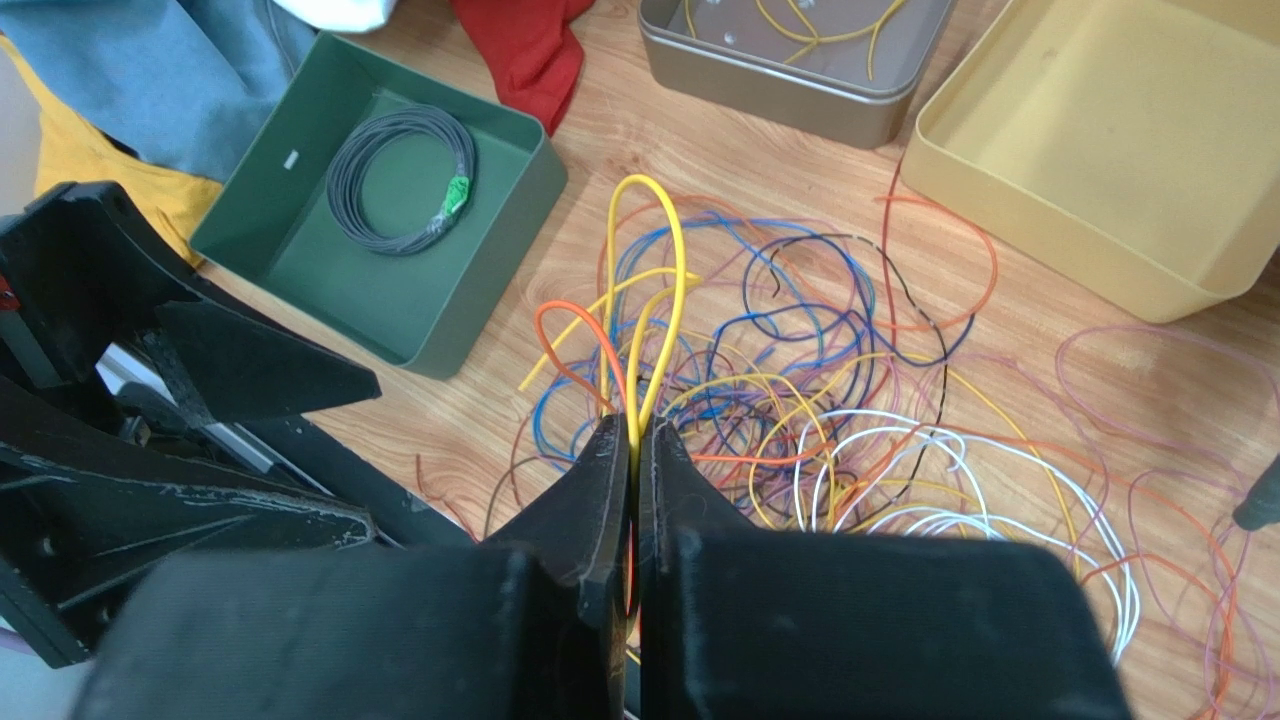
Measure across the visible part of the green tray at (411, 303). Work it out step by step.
Physical size ≈ 20.9 cm
Edge pixels: (264, 126), (514, 271)
Size in the image = √((514 - 264)² + (271 - 126)²) = 289 px
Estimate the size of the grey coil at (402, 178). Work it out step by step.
Physical size ≈ 11.8 cm
Edge pixels: (356, 241), (450, 115)
Size in the image = √((450 - 356)² + (241 - 115)²) = 157 px
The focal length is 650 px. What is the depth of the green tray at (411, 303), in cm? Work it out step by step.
Distance = focal length × physical size / size in the image = 650 × 20.9 / 289 = 47.0 cm
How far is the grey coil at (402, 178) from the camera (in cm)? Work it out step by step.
Distance = focal length × physical size / size in the image = 650 × 11.8 / 157 = 48.9 cm
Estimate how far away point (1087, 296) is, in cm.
38.0
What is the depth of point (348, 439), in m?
0.46
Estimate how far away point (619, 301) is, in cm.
43.8
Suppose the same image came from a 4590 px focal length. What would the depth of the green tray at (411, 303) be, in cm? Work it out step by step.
Distance = focal length × physical size / size in the image = 4590 × 20.9 / 289 = 331.9 cm
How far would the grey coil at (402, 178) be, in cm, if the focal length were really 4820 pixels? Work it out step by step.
Distance = focal length × physical size / size in the image = 4820 × 11.8 / 157 = 362.3 cm
